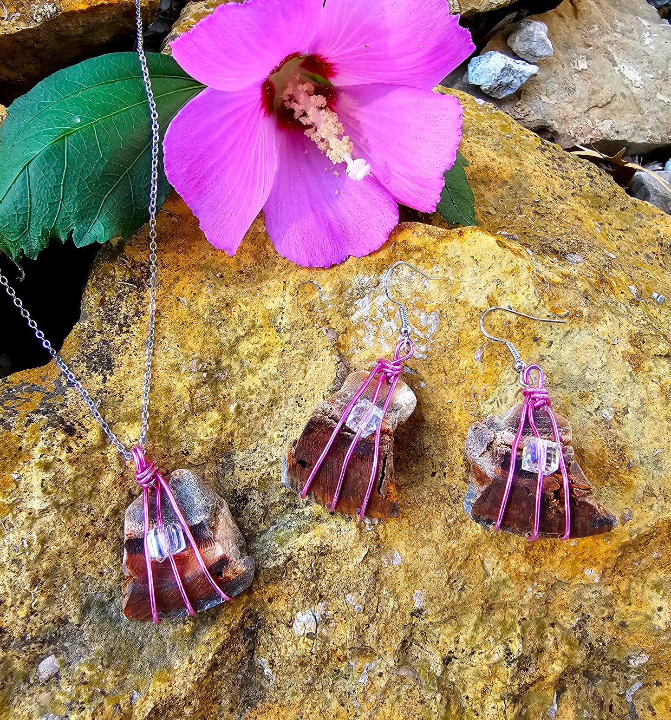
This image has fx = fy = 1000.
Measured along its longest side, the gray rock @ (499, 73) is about 2.3 cm.
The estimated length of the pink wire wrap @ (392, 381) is 4.5 cm.
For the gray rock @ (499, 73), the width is 1.5 cm.
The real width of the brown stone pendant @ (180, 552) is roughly 3.1 cm.
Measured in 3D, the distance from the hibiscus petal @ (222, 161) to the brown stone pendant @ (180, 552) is 8.9 cm.
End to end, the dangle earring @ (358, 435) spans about 5.9 cm.
